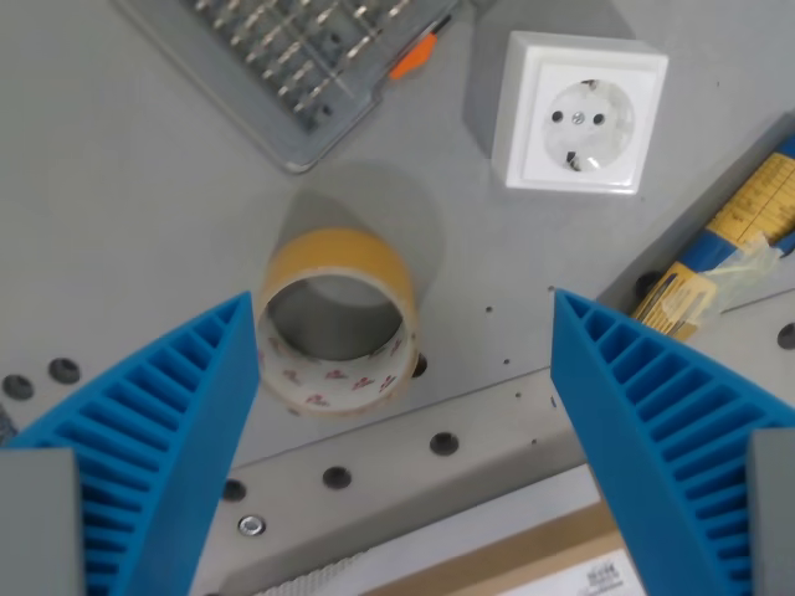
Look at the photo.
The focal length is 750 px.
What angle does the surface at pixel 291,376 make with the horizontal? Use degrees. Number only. 88
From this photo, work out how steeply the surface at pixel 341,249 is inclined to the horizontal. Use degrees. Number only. 90
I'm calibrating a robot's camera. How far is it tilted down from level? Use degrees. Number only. 64
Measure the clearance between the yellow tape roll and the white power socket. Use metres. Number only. 0.07
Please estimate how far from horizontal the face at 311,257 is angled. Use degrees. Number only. 89
